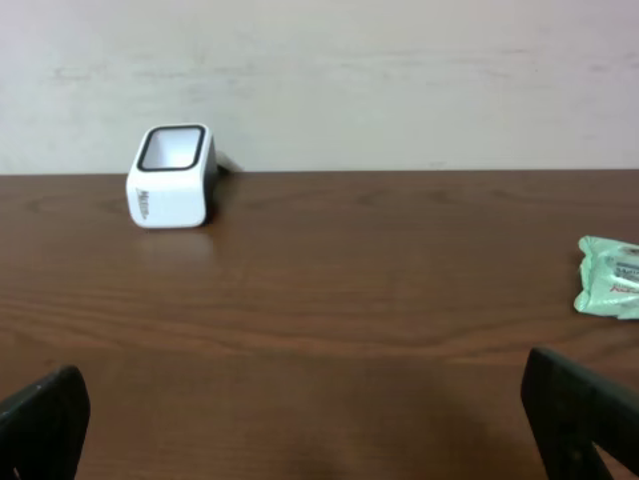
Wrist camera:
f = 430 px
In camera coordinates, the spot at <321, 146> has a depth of 0.592 m.
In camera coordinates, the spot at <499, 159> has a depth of 0.590 m.
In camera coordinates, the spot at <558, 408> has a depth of 0.086 m.
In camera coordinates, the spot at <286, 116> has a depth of 0.572 m.
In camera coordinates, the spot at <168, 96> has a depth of 0.565 m.
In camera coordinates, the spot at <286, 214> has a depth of 0.512 m.
